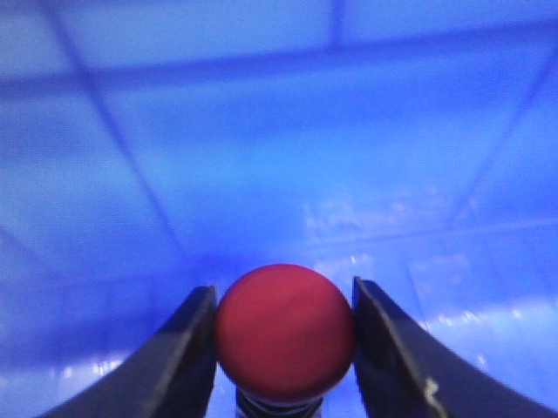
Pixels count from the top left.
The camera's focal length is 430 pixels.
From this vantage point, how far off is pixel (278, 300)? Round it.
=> Approximately 10 cm.
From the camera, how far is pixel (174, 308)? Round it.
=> Approximately 22 cm.
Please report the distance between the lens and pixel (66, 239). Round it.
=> Approximately 19 cm.
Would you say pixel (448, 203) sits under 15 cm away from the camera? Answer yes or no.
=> No.
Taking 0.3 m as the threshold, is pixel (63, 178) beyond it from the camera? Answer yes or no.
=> No.
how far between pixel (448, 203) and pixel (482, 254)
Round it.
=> Approximately 5 cm.
